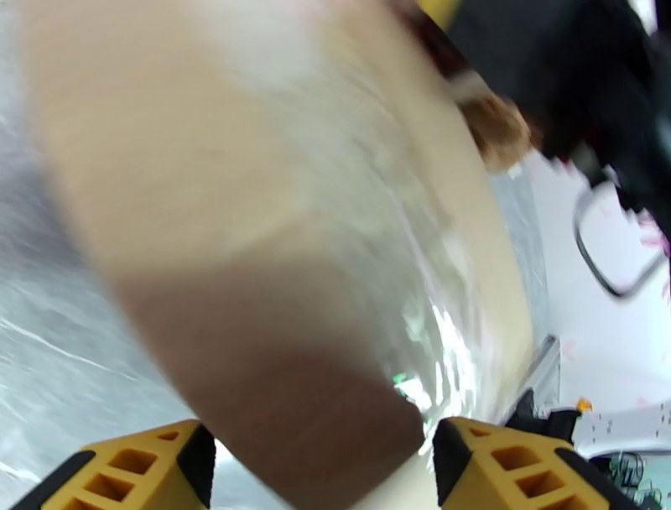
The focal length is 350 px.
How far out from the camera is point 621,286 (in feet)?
1.760

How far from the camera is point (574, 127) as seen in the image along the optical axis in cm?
7.9

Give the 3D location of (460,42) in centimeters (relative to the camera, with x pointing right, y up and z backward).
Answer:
(4.3, 7.1, -9.0)

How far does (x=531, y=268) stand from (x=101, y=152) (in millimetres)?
645

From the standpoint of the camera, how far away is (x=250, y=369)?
74 mm

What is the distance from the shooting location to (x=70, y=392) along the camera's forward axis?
15.9cm

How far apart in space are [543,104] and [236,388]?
0.122 m

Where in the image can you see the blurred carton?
(293,210)

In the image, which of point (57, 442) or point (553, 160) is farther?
point (57, 442)

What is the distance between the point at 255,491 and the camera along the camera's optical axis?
22.3cm

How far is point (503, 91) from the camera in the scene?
0.093 metres

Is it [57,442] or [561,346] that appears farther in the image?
[561,346]

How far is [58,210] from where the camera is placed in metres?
0.164

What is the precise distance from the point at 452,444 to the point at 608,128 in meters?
0.097

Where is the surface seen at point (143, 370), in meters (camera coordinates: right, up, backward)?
(-0.116, -0.067, -0.191)

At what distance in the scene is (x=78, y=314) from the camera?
0.169 m

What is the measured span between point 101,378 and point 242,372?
16.4cm
